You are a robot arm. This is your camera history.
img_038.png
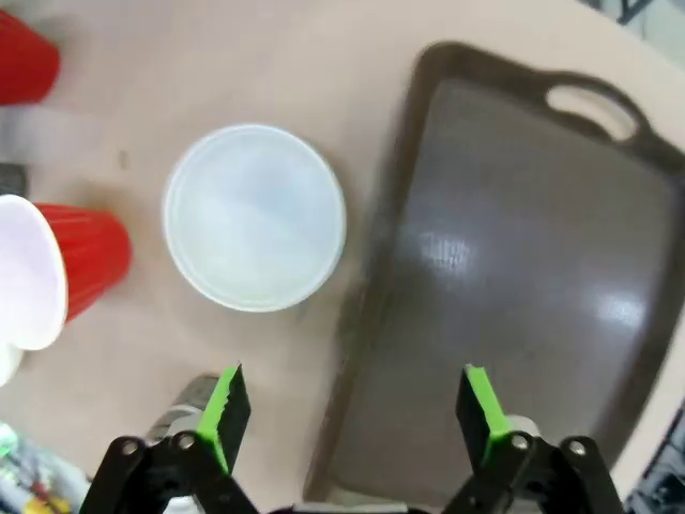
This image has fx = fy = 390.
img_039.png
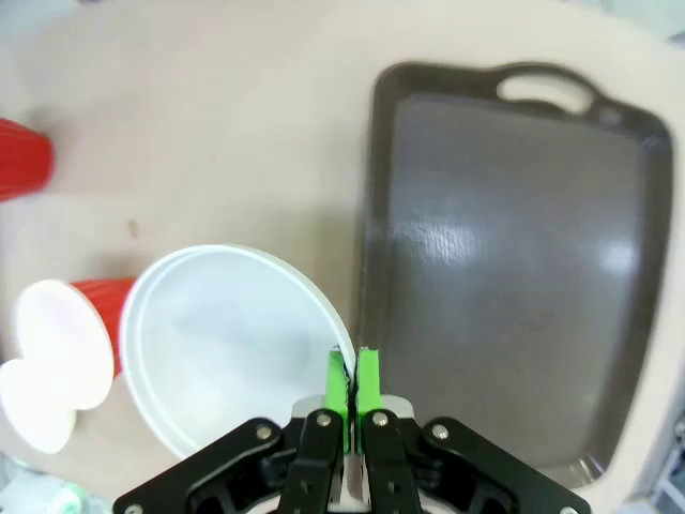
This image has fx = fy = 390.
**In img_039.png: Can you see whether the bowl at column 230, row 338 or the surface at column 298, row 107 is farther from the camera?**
surface at column 298, row 107

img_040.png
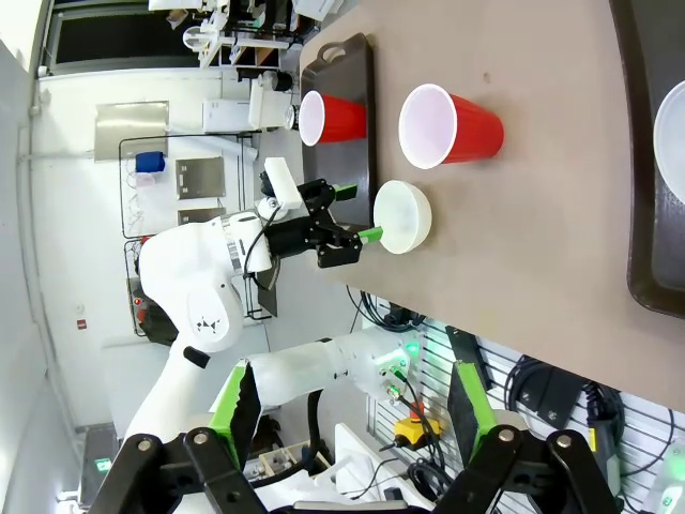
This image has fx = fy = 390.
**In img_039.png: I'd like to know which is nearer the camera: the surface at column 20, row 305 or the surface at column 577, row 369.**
surface at column 20, row 305

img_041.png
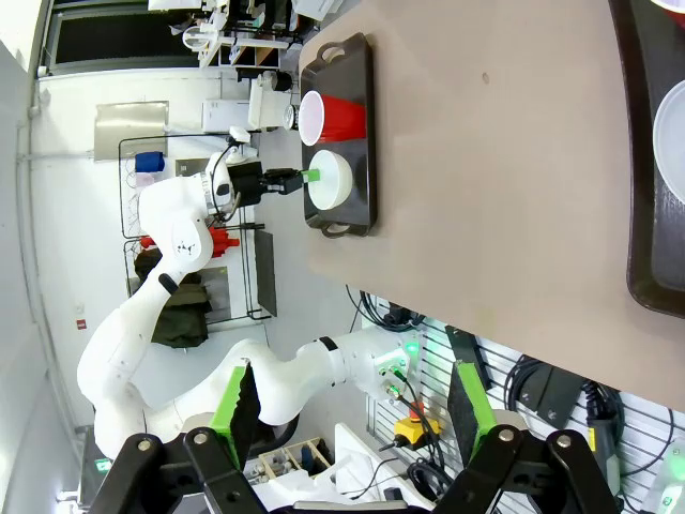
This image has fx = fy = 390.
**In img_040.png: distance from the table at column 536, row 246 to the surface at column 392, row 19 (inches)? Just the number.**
18

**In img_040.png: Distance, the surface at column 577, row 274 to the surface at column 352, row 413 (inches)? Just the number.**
101

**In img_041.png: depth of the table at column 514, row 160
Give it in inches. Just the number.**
17

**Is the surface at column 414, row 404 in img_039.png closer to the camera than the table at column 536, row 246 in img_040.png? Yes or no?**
Yes.

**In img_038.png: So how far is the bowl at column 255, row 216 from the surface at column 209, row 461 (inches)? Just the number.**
8

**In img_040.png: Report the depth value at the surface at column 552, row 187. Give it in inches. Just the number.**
16

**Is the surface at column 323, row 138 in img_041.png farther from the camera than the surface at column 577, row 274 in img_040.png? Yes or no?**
Yes.

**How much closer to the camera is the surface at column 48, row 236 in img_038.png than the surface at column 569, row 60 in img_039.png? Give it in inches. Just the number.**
4

